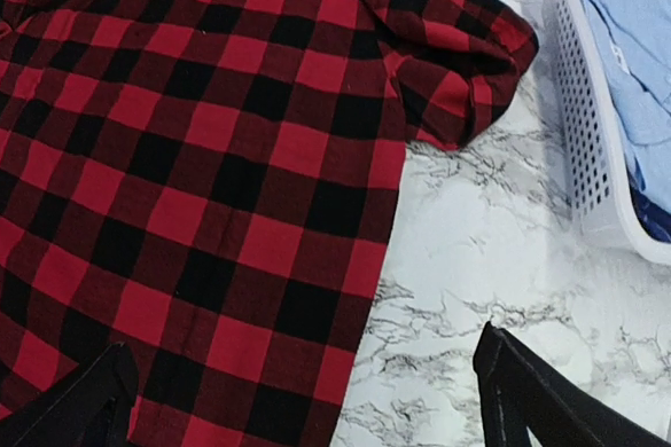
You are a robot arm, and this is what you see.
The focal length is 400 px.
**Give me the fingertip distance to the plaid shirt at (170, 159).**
25.1 cm

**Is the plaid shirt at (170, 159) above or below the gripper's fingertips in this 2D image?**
above

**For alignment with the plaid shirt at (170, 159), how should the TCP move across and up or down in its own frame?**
left 10.2 cm / down 4.3 cm

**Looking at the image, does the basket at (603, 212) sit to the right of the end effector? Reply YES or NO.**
YES

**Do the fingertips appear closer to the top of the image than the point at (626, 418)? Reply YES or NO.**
YES

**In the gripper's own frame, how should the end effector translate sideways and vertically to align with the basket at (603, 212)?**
right 21.5 cm / down 3.4 cm

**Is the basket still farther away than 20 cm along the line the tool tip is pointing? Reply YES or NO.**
NO

